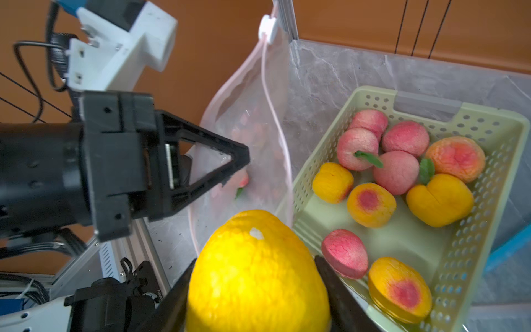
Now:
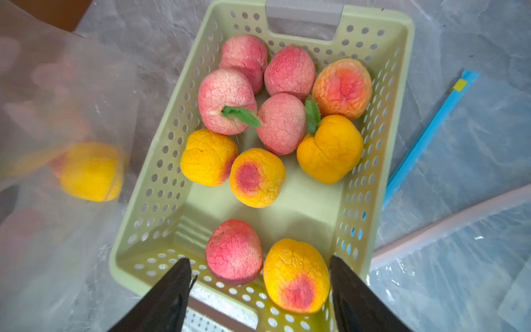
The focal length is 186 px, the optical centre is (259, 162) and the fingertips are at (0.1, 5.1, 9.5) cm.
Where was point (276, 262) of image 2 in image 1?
[386, 265]
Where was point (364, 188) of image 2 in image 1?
[470, 243]
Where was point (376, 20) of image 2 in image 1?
[492, 115]
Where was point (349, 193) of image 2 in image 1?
[455, 239]
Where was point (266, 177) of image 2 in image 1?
[383, 203]
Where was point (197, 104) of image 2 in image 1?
[333, 146]
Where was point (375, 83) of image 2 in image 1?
[489, 158]
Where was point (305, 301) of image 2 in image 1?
[410, 301]
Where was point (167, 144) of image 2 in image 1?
[312, 165]
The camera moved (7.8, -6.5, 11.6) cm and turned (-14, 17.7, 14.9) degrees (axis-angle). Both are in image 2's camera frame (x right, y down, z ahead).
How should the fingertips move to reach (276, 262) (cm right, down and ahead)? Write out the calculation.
Same point in image 1: (386, 265)
Lens distortion: small
With the camera's turn undone = (386, 265) rotated by (14, -17.7, -14.9) degrees = (321, 181)
Parallax in y = 181 - 262 = -81 px
Pixels from centre = 181 - 162 = 19 px
Depth = (focal length * move down - pixels from centre * move ahead) / parallax = (186 * (-6.5) - 19 * 11.6) / (-81) = (-1209 - 220.4) / (-81) = -1429.4 / (-81) = 17.6 cm
Right of the camera: about 1.6 cm
Down from the camera: about 8.8 cm
Offset = (right, down, depth) - fingertips = (1.6, 8.8, 17.6) - (0.1, 5.1, 9.5) = (1.5, 3.7, 8.1) cm
Would closing now pinch that exact spot? no
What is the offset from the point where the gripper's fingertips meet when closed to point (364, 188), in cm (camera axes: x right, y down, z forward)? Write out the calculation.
Same point in image 1: (470, 243)
Lens distortion: small, but non-square pixels can throw off triangulation
Estimated depth: about 16.9 cm
Right of the camera: about 9.5 cm
Down from the camera: about 2.2 cm
Offset = (right, down, depth) - fingertips = (9.5, 2.2, 16.9) - (0.1, 5.1, 9.5) = (9.4, -2.9, 7.4) cm
Would closing now pinch that exact spot? no
